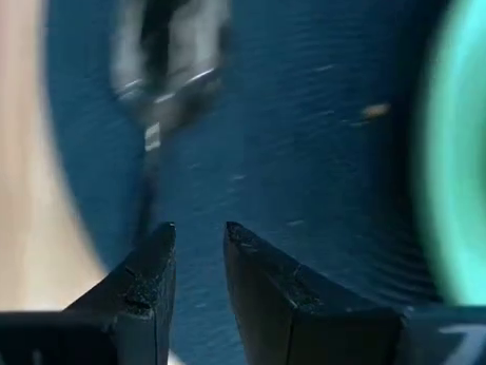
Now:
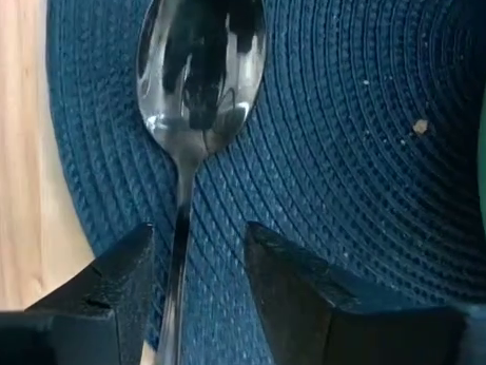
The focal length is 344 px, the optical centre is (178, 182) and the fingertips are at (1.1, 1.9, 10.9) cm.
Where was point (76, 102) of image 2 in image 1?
[62, 78]
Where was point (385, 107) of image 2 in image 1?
[344, 90]
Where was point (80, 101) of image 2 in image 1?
[66, 77]
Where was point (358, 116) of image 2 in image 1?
[318, 98]
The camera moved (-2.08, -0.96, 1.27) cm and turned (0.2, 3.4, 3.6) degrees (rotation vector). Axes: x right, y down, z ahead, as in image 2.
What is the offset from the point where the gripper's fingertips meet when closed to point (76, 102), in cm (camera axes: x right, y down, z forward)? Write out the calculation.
Match in image 1: (62, 78)
Lens distortion: small
With the camera's turn undone = (62, 78) rotated by (-0.2, -3.4, -3.6) degrees = (32, 85)
Parallax in x = 32 - 76 = -44 px
Pixels from centre = 32 - 178 = -146 px
Depth = (focal length * move right - pixels from centre * move ahead) / parallax = (344 * (-2.08) - (-146) * 1.27) / (-44) = (-715.52 - (-185.42)) / (-44) = -530.1 / (-44) = 12.0 cm
Right of the camera = (x - centre x) * depth / focal length = (76 - 178) * 12.0 / 344 = -3.6 cm
Down from the camera = (y - centre y) * depth / focal length = (102 - 182) * 12.0 / 344 = -2.8 cm
Offset = (right, down, depth) - fingertips = (-3.6, -2.8, 12.0) - (1.1, 1.9, 10.9) = (-4.7, -4.7, 1.1) cm
Between the fingers? no
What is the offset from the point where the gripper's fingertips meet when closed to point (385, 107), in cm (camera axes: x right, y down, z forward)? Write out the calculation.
Match in image 1: (344, 90)
Lens distortion: small
With the camera's turn undone = (344, 90) rotated by (-0.2, -3.4, -3.6) degrees = (314, 84)
Parallax in x = 314 - 385 = -71 px
Pixels from centre = 314 - 178 = 136 px
Depth = (focal length * move right - pixels from centre * move ahead) / parallax = (344 * (-2.08) - 136 * 1.27) / (-71) = (-715.52 - 172.72) / (-71) = -888.24 / (-71) = 12.5 cm
Right of the camera = (x - centre x) * depth / focal length = (385 - 178) * 12.5 / 344 = 7.5 cm
Down from the camera = (y - centre y) * depth / focal length = (107 - 182) * 12.5 / 344 = -2.7 cm
Offset = (right, down, depth) - fingertips = (7.5, -2.7, 12.5) - (1.1, 1.9, 10.9) = (6.4, -4.6, 1.6) cm
Between the fingers? no
